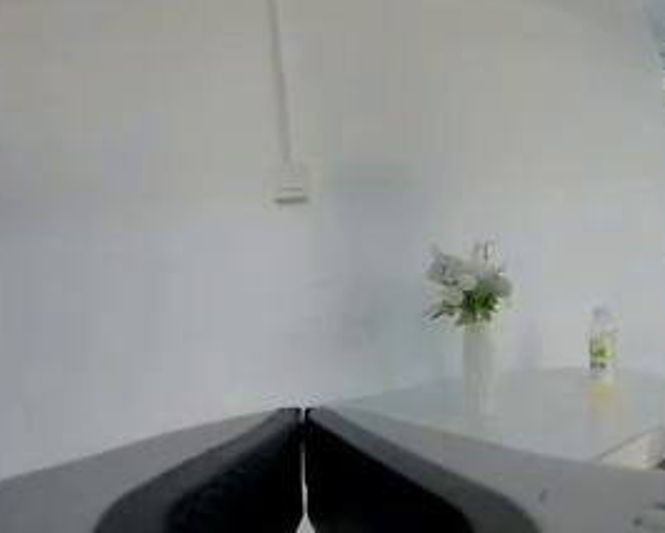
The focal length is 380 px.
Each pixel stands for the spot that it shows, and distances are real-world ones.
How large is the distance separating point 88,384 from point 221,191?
59.0 cm

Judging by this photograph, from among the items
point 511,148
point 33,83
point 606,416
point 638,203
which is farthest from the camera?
point 638,203

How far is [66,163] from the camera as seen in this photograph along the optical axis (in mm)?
800

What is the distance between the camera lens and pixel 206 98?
0.893 m

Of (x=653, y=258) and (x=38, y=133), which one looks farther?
(x=653, y=258)

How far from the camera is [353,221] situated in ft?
3.233

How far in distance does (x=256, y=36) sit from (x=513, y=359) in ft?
4.010

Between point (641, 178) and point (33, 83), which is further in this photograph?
point (641, 178)

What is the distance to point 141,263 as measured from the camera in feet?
2.789

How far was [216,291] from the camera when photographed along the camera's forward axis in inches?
35.25

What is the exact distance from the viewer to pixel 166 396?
0.860 metres

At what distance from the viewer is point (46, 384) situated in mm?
783

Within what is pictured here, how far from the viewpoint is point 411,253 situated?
3.360ft

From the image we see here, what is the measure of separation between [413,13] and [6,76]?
1.252 meters

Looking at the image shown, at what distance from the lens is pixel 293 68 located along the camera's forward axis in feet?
3.127

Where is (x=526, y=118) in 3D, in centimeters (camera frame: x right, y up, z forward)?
(66.1, 48.5, 114.6)

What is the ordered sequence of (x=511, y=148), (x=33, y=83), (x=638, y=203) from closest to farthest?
(x=33, y=83) < (x=511, y=148) < (x=638, y=203)

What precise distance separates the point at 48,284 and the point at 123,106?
0.496m

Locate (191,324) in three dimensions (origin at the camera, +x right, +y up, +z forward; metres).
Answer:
(-0.342, -0.145, 0.879)

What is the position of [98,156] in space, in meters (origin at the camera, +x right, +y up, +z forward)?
(-0.590, 0.273, 0.822)

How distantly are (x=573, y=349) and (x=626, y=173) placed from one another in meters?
0.728

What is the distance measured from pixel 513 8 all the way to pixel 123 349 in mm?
1708

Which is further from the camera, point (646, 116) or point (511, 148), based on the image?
point (646, 116)
